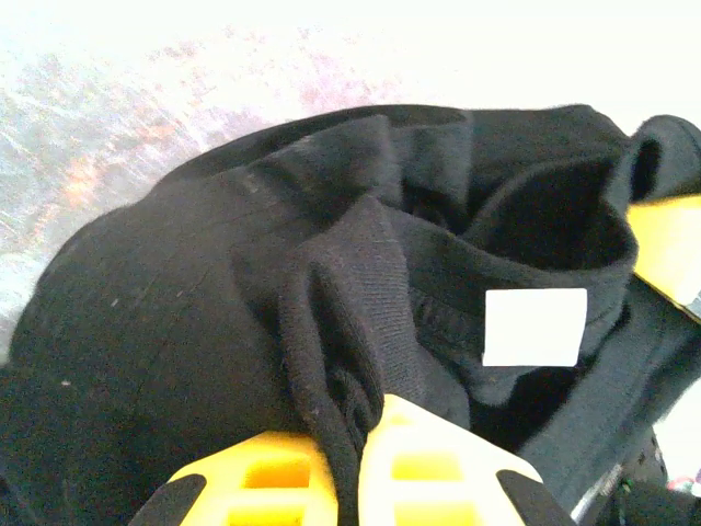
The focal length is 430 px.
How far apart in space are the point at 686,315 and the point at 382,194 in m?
0.138

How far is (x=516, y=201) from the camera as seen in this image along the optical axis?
14.6 centimetres

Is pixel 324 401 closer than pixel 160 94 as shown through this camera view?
Yes

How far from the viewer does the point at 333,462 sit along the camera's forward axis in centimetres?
6.6

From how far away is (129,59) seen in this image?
0.700 feet

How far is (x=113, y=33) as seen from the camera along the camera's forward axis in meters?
0.211

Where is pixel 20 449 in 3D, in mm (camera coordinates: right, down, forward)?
(-112, 64, 147)

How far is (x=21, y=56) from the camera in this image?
0.615 ft

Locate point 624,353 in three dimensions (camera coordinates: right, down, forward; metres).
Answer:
(0.105, 0.034, 0.161)

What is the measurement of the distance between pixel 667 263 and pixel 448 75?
0.267 meters

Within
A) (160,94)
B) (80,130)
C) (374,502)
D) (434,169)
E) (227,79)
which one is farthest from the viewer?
(227,79)

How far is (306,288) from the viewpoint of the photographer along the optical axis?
0.086 m

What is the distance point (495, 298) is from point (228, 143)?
0.518ft

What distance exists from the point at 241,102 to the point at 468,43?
241mm

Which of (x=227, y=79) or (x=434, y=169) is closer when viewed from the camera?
(x=434, y=169)

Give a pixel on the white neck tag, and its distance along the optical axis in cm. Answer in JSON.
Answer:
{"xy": [536, 327], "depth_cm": 11.6}

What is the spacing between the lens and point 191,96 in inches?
9.03

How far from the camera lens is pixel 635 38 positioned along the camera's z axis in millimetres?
537
